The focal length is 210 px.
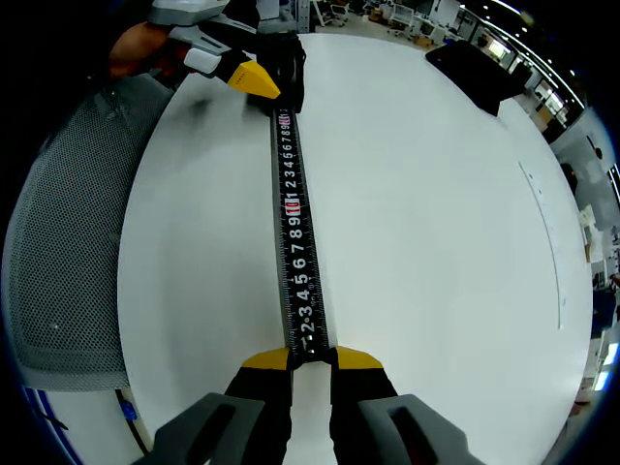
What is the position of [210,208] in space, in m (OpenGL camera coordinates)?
(-0.083, 0.030, -0.151)

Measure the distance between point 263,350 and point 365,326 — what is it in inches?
2.86

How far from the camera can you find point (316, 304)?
0.115 m

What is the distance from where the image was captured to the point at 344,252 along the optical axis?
0.144 m

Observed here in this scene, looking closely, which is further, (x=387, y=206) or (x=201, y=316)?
(x=387, y=206)

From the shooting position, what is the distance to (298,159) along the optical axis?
0.149 metres

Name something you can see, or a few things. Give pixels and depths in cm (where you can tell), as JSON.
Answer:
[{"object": "numbered blade", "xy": [293, 243], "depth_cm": 12.6}, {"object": "case", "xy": [282, 68]}]

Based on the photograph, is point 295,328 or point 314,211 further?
point 314,211

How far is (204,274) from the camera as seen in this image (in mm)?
137

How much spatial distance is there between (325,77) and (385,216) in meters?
0.203

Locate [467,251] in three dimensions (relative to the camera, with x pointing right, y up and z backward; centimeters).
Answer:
(14.0, -0.5, -14.7)

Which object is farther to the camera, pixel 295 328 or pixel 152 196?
pixel 152 196

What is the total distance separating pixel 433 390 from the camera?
11.6 centimetres

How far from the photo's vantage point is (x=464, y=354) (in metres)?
0.124

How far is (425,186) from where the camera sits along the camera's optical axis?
0.161 metres

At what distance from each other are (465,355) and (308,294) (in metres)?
0.152

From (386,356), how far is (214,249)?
149 millimetres

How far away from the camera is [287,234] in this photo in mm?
128
